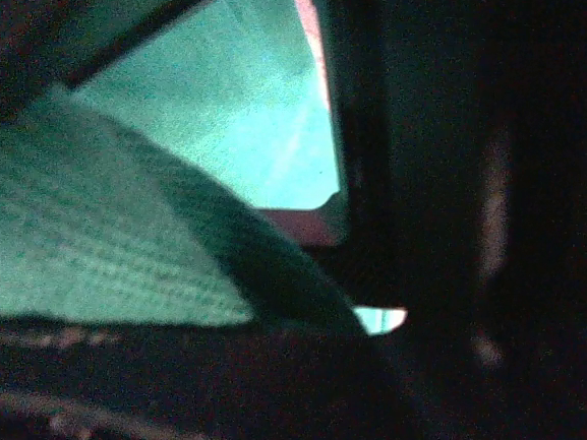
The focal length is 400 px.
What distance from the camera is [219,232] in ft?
0.17

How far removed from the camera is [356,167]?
0.05m

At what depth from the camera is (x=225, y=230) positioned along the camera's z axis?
5.1 cm

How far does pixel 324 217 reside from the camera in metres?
0.07

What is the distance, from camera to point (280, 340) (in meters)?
0.04

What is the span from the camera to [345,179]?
0.05 metres
